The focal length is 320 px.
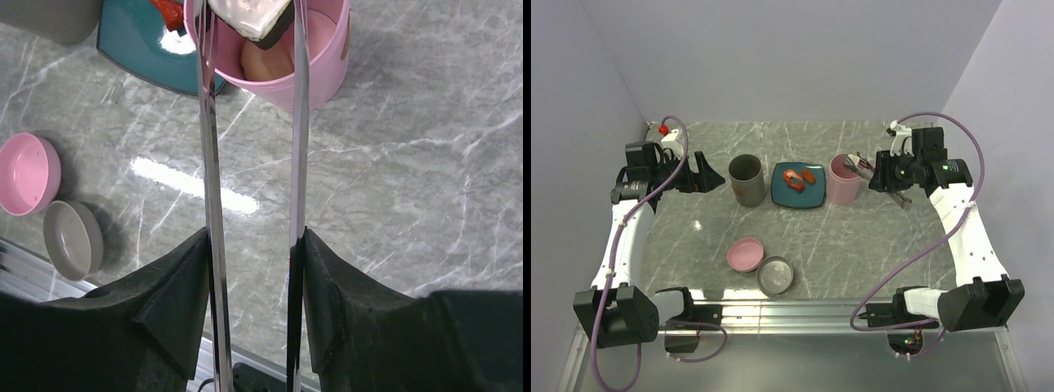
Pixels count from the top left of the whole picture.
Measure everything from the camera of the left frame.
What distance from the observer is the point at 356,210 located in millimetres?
358

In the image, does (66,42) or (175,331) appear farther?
(66,42)

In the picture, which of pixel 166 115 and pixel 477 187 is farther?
pixel 166 115

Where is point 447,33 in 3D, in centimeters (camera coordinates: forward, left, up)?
(31.1, -17.6, 15.8)

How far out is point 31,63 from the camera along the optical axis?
434mm

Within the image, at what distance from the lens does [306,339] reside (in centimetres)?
39.6

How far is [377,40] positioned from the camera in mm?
327

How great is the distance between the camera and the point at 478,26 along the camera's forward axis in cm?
30.4

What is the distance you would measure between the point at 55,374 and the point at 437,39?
0.38 metres

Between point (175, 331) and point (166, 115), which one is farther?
point (166, 115)

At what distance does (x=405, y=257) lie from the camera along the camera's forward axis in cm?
35.3

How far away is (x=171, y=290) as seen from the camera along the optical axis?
0.09 m

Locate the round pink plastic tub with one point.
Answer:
[319, 77]

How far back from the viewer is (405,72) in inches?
12.80

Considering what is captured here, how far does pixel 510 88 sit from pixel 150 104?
391 mm

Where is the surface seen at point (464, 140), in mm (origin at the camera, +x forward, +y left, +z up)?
(321, -199, 55)

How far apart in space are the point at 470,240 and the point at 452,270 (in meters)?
0.04

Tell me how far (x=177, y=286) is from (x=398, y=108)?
0.31 m
